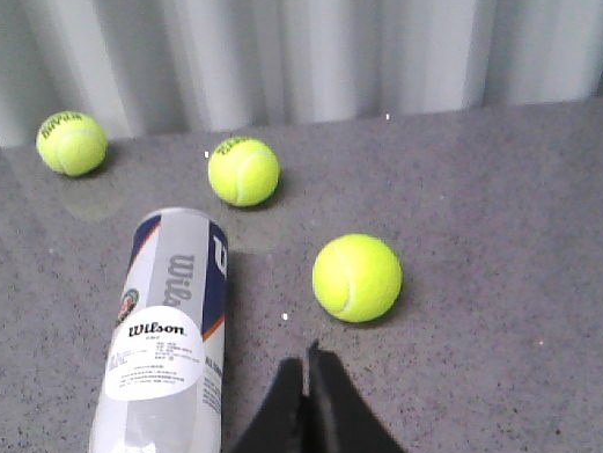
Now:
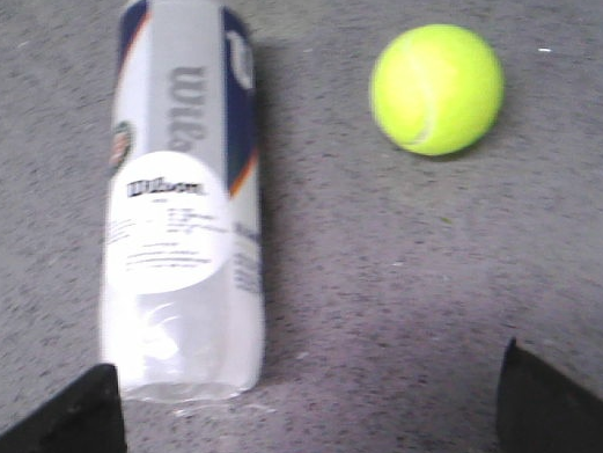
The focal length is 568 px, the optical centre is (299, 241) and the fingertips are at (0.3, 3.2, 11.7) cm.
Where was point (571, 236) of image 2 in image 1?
[460, 380]
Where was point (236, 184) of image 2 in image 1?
[209, 332]
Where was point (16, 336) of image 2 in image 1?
out of view
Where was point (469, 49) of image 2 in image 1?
[377, 248]
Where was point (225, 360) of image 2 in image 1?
out of view
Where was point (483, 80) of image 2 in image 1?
[386, 267]
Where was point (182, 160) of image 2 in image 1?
[172, 312]
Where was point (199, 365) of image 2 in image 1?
out of view
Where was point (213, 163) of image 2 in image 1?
[194, 315]
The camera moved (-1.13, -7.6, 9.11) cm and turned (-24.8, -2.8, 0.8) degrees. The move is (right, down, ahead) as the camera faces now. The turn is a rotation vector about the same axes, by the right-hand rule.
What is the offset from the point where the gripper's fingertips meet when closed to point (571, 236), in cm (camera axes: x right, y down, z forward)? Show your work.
In image 1: (460, 380)
Lens distortion: small
Corrected for the turn = (460, 380) rotated by (24.8, 2.8, -0.8) degrees = (489, 128)
Shift in y = 128 - 236 = -108 px
Pixels from centre = 128 - 241 = -113 px
Depth = (focal length · move down - pixels from centre · move ahead) / shift = (568 · (-7.6) - (-113) · 9.11) / (-108) = (-4316.8 - (-1029.43)) / (-108) = -3287.37 / (-108) = 30.4 cm
Right of the camera ≈ 14.4 cm
Down from the camera ≈ -0.2 cm
Offset = (right, down, depth) - fingertips = (14.4, -0.2, 30.4) - (0.3, 3.2, 11.7) = (14.1, -3.4, 18.7) cm
Would the fingertips close on that exact spot? no
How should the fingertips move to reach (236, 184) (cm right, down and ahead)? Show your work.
In image 1: (209, 332)
Lens distortion: small
Corrected for the turn = (209, 332) rotated by (24.8, 2.8, -0.8) degrees = (235, 83)
Shift in y = 83 - 184 = -101 px
Pixels from centre = 83 - 241 = -158 px
Depth = (focal length · move down - pixels from centre · move ahead) / shift = (568 · (-7.6) - (-158) · 9.11) / (-101) = (-4316.8 - (-1439.38)) / (-101) = -2877.42 / (-101) = 28.5 cm
Right of the camera = (x - centre x) · depth / focal length = (236 - 299) · 28.5 / 568 = -3.2 cm
Down from the camera = (y - centre y) · depth / focal length = (184 - 241) · 28.5 / 568 = -2.9 cm
Offset = (right, down, depth) - fingertips = (-3.2, -2.9, 28.5) - (0.3, 3.2, 11.7) = (-3.5, -6.1, 16.8) cm
Would the fingertips close on that exact spot? no
